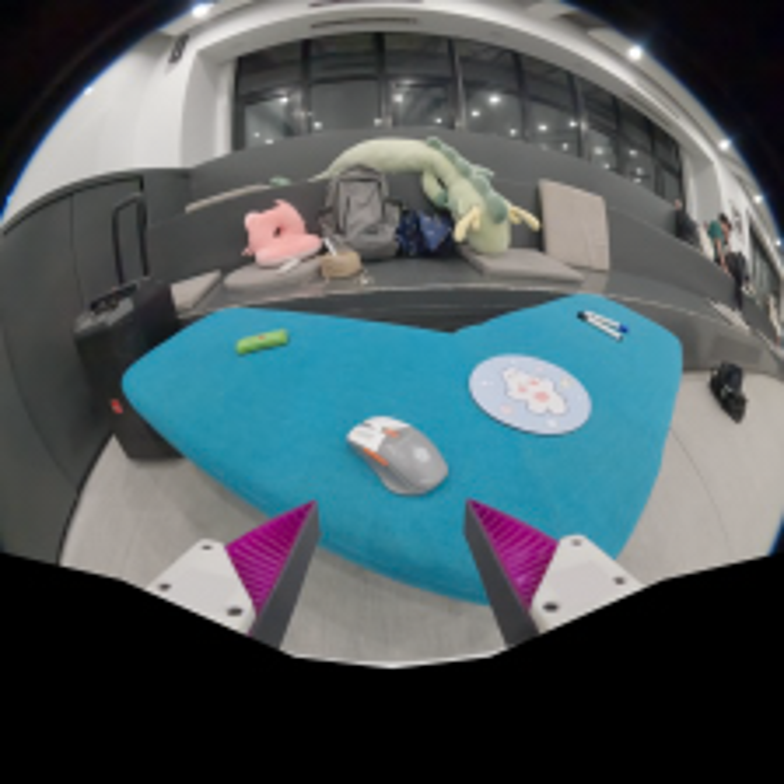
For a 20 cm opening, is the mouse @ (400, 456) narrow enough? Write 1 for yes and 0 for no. 1
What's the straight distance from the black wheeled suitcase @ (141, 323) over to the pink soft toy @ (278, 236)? Between the black wheeled suitcase @ (141, 323) and the pink soft toy @ (278, 236), the distance is 78.1 cm.
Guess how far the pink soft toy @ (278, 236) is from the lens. The depth of the pink soft toy @ (278, 236) is 117.8 cm.
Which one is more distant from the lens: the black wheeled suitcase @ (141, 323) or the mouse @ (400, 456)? Checking the black wheeled suitcase @ (141, 323) against the mouse @ (400, 456), the farther from the camera turns out to be the black wheeled suitcase.
